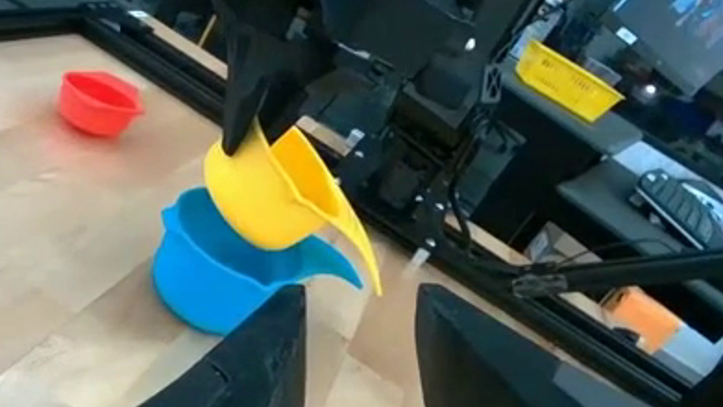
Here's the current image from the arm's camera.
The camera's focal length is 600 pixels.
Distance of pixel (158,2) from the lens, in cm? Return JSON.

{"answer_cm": 26.1}

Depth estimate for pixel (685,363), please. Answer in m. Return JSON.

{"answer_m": 0.666}

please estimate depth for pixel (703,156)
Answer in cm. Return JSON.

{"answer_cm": 331.8}

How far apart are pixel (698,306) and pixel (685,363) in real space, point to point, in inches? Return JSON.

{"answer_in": 7.7}

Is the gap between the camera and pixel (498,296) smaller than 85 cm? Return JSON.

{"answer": true}

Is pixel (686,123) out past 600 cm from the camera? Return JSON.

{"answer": false}

